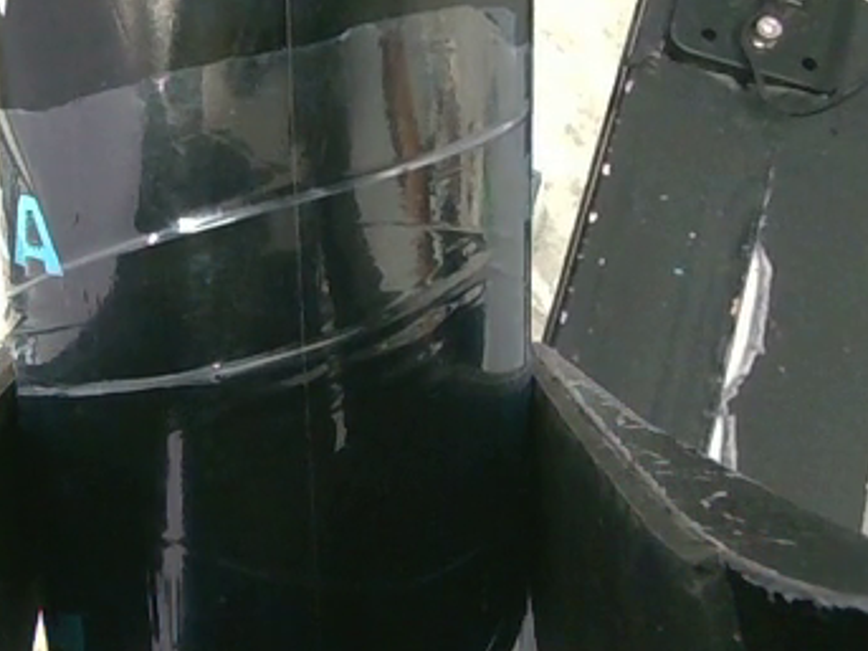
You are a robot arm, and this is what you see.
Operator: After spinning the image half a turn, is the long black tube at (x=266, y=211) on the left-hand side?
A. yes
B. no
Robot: B
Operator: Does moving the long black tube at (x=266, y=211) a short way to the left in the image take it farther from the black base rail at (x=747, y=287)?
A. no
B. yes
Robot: B
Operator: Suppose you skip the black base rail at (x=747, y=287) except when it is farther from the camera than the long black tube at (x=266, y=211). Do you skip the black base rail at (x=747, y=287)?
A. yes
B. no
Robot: B
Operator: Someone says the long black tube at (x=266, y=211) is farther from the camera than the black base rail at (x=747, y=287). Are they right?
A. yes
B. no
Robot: B
